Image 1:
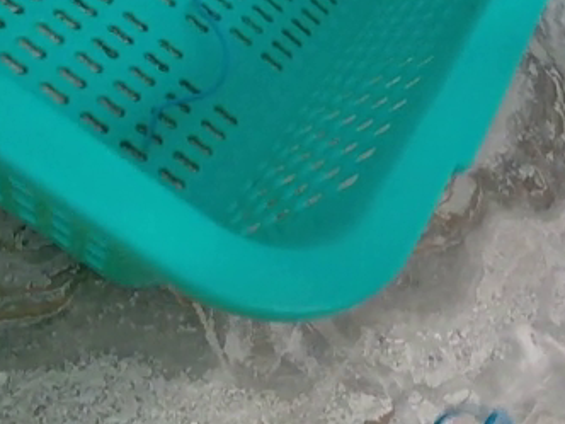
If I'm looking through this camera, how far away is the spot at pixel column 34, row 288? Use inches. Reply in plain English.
Around 8.1 inches.
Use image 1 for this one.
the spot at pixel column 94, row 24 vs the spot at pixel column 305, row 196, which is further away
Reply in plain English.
The spot at pixel column 94, row 24 is more distant.
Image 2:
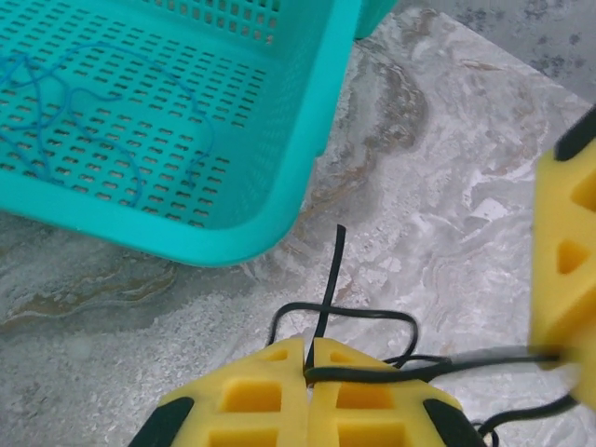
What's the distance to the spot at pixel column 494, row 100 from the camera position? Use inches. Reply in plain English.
About 14.6 inches from the camera.
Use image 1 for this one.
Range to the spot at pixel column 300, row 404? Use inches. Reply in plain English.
It's about 8.7 inches away.
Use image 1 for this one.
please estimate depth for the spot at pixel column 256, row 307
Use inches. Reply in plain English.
Close to 4.4 inches.
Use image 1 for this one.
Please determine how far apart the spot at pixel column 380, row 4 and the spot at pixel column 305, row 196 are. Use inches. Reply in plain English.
About 6.3 inches, straight-line.
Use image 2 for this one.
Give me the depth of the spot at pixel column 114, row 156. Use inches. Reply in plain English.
Its depth is about 9.6 inches.
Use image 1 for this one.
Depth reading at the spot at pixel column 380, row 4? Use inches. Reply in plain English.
I'd estimate 11.8 inches.
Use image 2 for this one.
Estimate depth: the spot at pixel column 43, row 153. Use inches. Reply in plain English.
It's about 9.2 inches away.
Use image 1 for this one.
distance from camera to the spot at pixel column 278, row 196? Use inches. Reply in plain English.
That's 7.5 inches.
